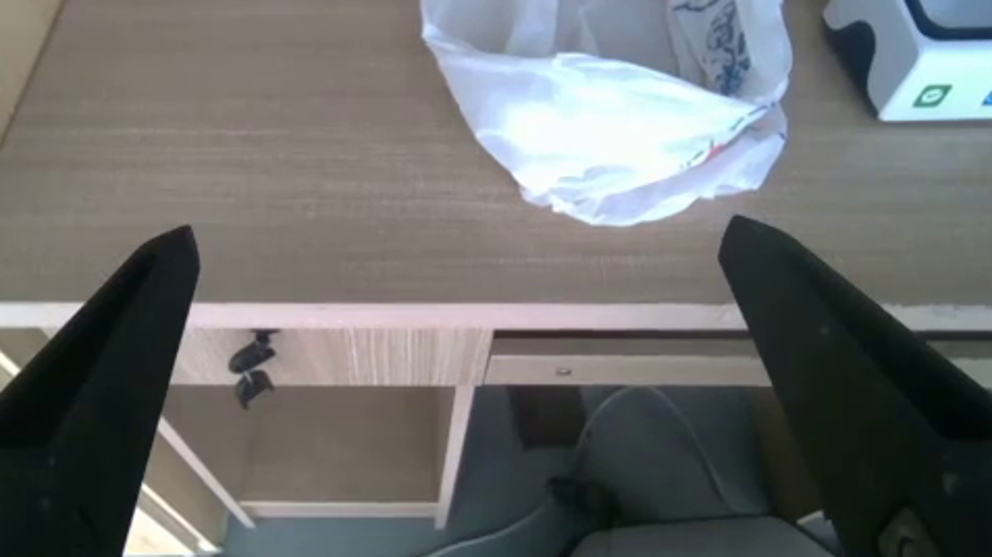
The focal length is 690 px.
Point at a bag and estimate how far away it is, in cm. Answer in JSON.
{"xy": [604, 30], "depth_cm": 48.9}
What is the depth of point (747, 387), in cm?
108.3
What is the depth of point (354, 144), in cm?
44.0
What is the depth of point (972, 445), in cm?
7.6
